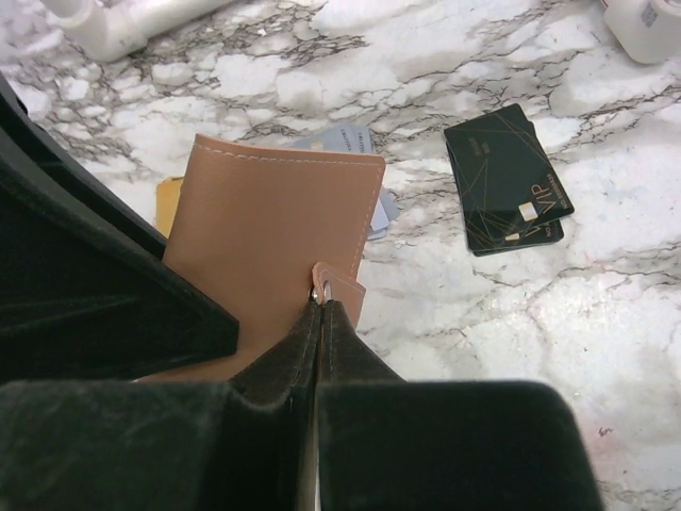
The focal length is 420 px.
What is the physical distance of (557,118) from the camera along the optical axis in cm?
27.7

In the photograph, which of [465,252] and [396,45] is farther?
[396,45]

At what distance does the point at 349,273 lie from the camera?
16.2cm

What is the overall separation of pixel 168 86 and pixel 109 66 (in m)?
0.069

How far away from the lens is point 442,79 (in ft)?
0.986

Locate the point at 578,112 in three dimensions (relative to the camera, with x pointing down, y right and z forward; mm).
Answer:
(-97, 157, 276)

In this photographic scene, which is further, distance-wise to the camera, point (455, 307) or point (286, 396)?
point (455, 307)

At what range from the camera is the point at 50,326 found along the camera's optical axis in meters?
0.096

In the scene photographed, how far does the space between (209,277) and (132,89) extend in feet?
1.009

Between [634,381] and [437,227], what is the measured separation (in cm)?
14.1

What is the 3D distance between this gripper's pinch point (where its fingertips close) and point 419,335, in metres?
0.124

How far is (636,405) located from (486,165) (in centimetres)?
16.3

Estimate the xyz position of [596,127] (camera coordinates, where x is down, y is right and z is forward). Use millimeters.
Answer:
(-85, 166, 271)

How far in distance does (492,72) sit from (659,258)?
0.163 m

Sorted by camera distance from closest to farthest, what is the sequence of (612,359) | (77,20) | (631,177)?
(612,359)
(631,177)
(77,20)

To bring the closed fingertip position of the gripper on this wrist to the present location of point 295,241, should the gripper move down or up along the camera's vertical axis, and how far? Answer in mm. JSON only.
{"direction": "up", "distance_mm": 25}

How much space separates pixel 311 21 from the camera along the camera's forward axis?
335mm

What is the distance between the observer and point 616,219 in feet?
0.833

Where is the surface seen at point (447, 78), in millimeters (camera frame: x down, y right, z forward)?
(-129, 75, 300)

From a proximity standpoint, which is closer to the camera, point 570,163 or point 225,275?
point 225,275

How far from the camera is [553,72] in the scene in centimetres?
28.6

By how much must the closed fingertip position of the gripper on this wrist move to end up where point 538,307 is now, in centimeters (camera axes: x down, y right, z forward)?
(1.0, 12.3, 10.0)

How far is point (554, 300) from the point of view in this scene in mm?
249

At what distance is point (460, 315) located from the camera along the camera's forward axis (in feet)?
0.841

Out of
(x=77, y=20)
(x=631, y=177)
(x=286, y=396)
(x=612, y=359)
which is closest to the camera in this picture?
(x=286, y=396)

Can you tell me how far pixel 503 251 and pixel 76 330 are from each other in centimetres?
23.2

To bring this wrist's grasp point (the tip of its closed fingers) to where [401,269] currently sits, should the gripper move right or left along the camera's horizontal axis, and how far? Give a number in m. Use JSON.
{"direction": "right", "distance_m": 0.044}
